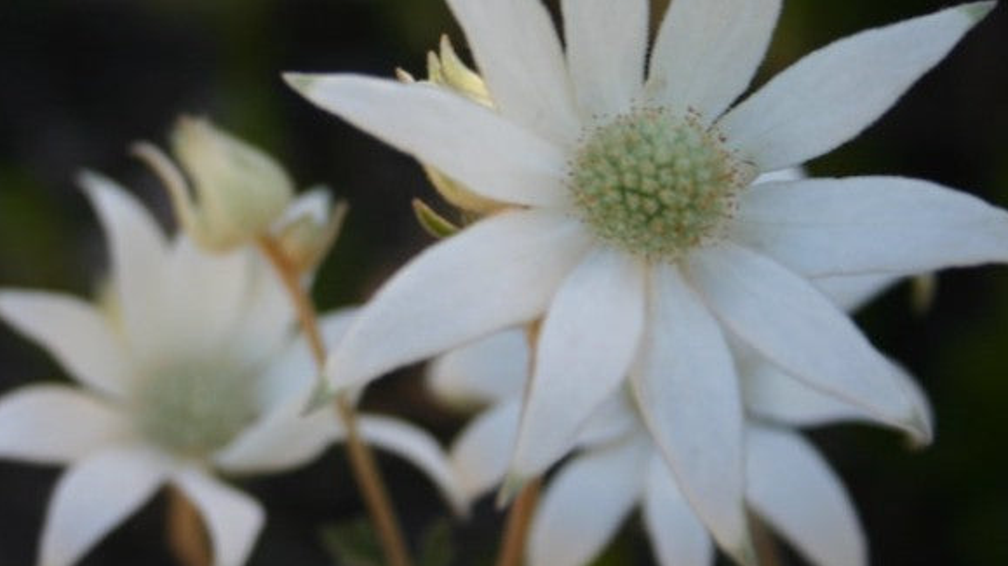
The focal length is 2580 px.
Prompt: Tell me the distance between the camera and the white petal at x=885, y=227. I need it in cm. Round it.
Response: 21 cm

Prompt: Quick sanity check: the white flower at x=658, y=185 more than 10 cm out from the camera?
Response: Yes

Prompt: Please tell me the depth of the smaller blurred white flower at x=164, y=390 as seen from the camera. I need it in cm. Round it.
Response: 26 cm

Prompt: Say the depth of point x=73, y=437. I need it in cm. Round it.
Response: 25 cm

